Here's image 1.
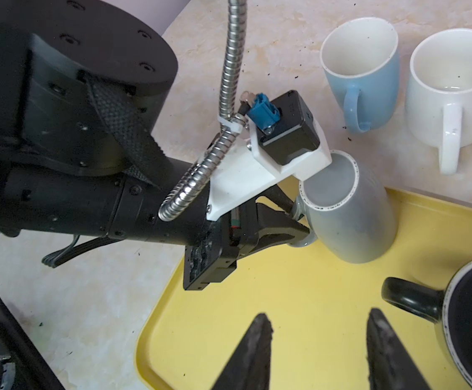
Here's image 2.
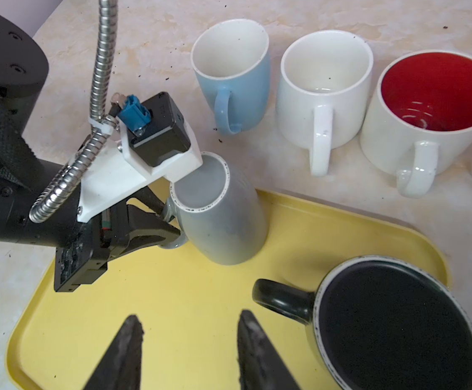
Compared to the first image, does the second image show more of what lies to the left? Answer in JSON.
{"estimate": "no"}
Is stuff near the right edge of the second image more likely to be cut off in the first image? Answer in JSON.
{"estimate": "yes"}
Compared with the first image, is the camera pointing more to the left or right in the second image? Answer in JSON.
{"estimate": "right"}
